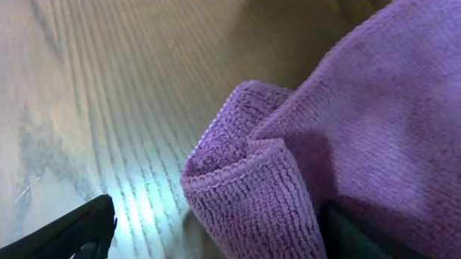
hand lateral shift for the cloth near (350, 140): Right by 5cm.
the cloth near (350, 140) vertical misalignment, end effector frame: Up by 3cm.
